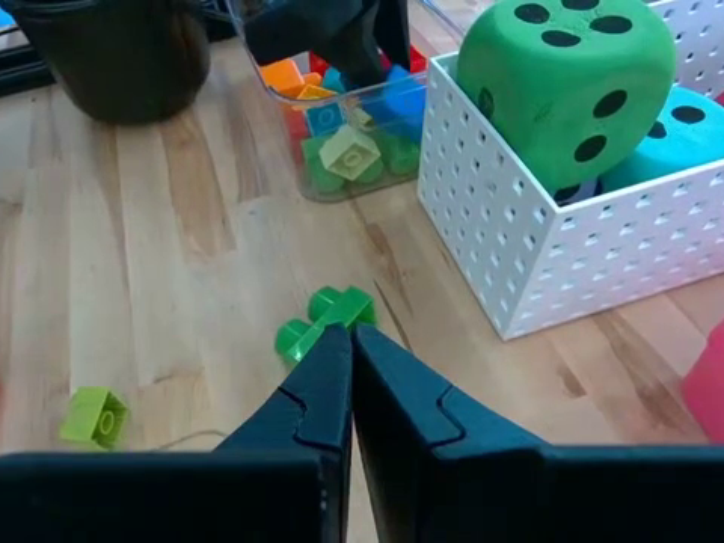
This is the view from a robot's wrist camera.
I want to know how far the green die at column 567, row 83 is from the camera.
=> 0.230m
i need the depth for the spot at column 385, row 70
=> 0.353m
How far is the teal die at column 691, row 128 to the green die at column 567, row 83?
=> 0.129m
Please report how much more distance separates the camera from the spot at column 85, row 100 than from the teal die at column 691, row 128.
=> 0.134m
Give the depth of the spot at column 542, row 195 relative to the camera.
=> 0.236m
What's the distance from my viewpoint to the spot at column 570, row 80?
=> 0.230m
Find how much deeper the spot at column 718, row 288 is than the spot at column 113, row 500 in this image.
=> 0.316m
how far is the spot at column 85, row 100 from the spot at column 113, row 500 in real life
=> 0.511m
